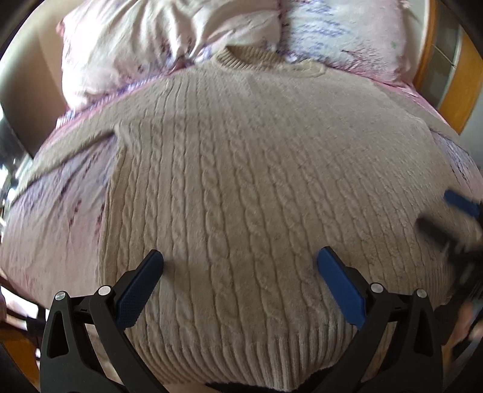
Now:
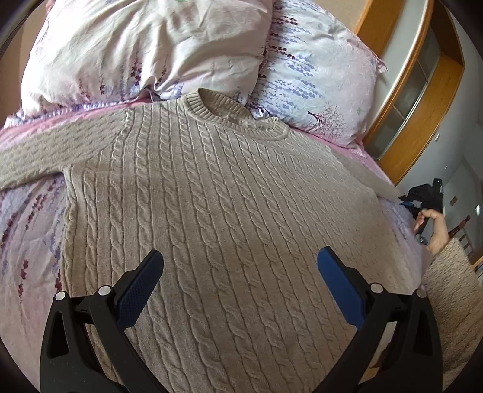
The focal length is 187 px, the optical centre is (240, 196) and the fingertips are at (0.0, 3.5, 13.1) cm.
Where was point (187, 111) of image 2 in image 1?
[220, 66]
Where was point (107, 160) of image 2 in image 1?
[152, 113]
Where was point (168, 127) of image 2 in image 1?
[204, 81]
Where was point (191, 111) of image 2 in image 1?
[225, 65]
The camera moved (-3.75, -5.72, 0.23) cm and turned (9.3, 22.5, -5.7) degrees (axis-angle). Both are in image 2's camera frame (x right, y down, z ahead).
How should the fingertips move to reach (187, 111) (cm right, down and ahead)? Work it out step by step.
Same point in image 1: (220, 66)
Lens distortion: too large to triangulate
Depth by eye ≈ 29.0 cm
Right of the camera ≈ -9.3 cm
Down from the camera ≈ -14.7 cm
From the fingertips = (right, down, depth) − fingertips = (-9.3, -14.7, 29.0) − (0.0, 3.5, 13.1) = (-9.3, -18.2, 15.9) cm
Would the fingertips close on that exact spot? no
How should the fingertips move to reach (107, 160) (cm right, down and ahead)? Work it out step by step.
Same point in image 1: (152, 113)
Lens distortion: too large to triangulate
Depth by eye ≈ 17.4 cm
Right of the camera ≈ -15.5 cm
Down from the camera ≈ -4.3 cm
From the fingertips = (right, down, depth) − fingertips = (-15.5, -4.3, 17.4) − (0.0, 3.5, 13.1) = (-15.5, -7.8, 4.3) cm
Would the fingertips close on that exact spot? no
